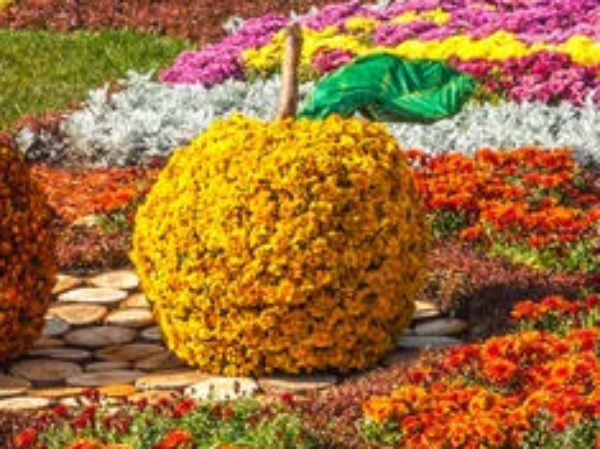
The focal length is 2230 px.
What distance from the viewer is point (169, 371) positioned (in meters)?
9.43

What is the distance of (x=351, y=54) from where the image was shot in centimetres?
1483

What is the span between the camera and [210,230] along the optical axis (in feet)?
29.5

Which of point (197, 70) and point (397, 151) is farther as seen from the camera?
point (197, 70)

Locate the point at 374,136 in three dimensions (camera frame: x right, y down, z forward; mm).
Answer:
(305, -363, 9232)

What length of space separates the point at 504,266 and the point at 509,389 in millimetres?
1918

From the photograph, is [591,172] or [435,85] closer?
[435,85]

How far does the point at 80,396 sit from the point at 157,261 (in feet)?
2.19

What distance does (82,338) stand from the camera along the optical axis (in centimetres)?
992

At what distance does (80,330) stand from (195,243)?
118 centimetres

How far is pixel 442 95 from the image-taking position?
9.56 m

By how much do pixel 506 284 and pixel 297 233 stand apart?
151 centimetres

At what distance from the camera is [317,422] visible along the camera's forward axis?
8405 mm

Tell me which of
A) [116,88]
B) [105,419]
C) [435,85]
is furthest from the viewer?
[116,88]

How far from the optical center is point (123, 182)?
1247 cm

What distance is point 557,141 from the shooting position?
1248cm

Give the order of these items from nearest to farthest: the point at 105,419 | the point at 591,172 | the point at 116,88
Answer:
1. the point at 105,419
2. the point at 591,172
3. the point at 116,88

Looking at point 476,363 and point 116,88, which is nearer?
point 476,363

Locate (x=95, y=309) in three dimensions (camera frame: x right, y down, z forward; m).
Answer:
(-0.95, 0.40, 10.29)

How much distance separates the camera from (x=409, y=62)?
993 cm

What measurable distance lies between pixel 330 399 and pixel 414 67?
185cm

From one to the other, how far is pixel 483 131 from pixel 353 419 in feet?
15.1

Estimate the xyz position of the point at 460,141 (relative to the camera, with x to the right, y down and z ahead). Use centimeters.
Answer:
(91, -47, 1263)
